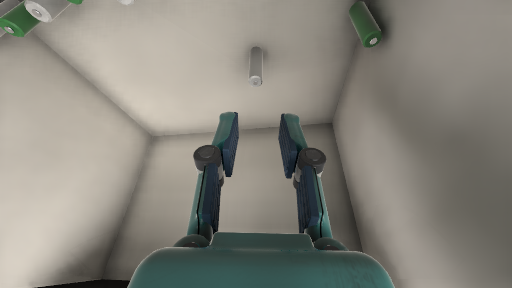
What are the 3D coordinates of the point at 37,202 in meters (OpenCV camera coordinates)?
(-0.219, 0.058, 0.186)

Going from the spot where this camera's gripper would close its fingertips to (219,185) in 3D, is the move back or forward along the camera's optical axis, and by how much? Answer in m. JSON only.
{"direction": "back", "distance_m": 0.032}

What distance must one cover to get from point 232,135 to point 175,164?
0.237m

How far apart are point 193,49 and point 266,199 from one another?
20.9cm

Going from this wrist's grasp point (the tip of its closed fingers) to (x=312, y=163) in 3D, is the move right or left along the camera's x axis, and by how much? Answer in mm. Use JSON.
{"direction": "right", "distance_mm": 27}

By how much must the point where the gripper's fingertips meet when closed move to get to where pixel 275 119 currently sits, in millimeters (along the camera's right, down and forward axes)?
(30, -35, 171)

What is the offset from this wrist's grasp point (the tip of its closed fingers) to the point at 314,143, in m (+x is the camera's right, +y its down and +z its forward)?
(0.091, 0.004, 0.161)

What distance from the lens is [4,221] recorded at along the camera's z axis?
0.537 ft

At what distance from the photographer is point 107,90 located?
0.850 feet

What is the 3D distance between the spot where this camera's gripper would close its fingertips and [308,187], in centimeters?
6.0

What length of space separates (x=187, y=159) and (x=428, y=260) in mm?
307

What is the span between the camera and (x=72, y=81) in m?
0.225

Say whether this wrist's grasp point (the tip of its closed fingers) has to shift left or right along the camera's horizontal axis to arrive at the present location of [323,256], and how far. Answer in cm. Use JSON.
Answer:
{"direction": "right", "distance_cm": 1.7}

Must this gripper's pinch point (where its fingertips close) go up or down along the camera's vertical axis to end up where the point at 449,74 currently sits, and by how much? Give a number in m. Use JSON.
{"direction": "up", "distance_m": 0.029}

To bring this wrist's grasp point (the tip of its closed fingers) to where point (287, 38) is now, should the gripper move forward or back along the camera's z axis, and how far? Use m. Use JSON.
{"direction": "forward", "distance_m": 0.056}

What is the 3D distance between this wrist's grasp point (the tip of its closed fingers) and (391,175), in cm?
11.1

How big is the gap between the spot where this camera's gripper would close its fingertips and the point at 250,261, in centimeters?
9.4

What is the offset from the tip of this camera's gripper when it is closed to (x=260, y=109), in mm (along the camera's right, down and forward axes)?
(5, -48, 151)

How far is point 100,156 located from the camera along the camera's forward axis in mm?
253

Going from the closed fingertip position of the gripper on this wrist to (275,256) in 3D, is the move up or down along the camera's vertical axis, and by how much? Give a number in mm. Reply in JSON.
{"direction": "down", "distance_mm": 36}
